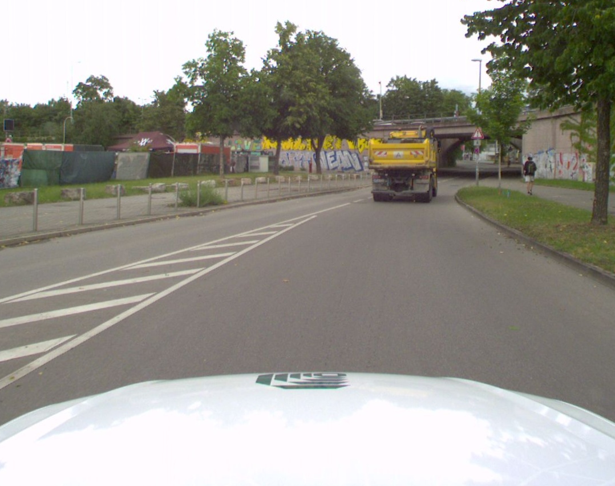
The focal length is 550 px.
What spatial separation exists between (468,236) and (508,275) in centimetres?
450

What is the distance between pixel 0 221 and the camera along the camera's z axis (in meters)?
14.0

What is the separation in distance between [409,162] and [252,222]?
9.82m

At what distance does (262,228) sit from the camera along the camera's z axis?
13.9 meters

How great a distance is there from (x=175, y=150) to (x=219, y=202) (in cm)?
2671

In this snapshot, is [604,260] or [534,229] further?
[534,229]

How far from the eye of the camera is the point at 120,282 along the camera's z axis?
24.0 feet

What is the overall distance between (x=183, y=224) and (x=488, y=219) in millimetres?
8254

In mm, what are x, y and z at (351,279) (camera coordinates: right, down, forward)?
(576, 450, 7632)

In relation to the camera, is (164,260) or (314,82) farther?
(314,82)

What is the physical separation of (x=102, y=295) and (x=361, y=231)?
792 centimetres

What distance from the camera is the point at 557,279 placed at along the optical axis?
7.67 metres

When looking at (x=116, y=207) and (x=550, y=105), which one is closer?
(x=550, y=105)

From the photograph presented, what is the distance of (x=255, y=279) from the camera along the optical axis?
25.0ft

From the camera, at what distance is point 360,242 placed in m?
11.4

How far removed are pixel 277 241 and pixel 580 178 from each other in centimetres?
3481

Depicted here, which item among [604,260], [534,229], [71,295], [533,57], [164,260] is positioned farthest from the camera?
[534,229]

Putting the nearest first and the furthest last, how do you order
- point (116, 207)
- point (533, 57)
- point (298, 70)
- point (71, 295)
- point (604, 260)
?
point (71, 295) → point (604, 260) → point (533, 57) → point (116, 207) → point (298, 70)

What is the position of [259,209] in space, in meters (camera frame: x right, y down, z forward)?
(-1.76, -1.25, 19.83)

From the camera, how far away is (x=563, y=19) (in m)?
9.29

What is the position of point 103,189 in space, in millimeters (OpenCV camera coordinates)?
(-9554, -2518, 25492)

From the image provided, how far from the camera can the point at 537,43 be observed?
10340mm

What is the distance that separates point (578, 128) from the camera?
40001 mm
